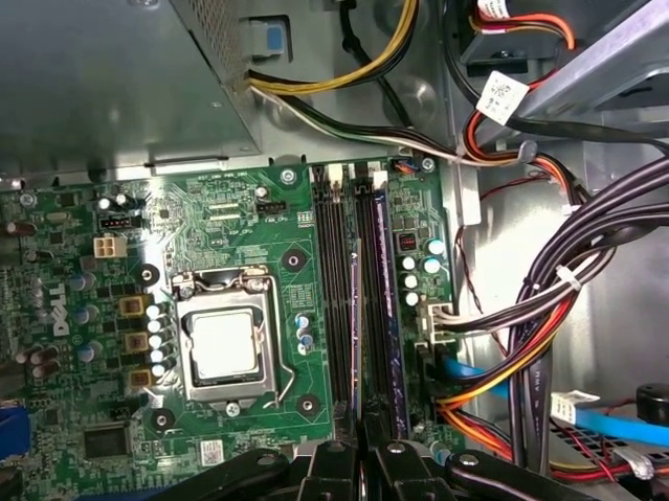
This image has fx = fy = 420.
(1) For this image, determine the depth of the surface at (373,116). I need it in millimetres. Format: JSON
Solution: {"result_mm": 227}
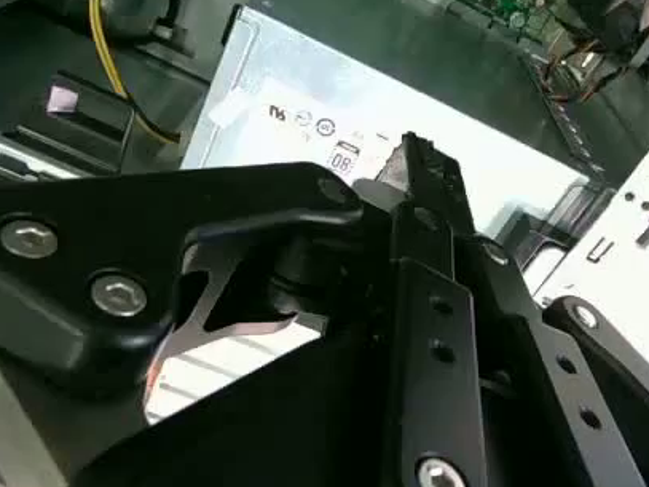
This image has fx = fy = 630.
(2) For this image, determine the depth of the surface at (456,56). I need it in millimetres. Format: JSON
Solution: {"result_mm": 267}
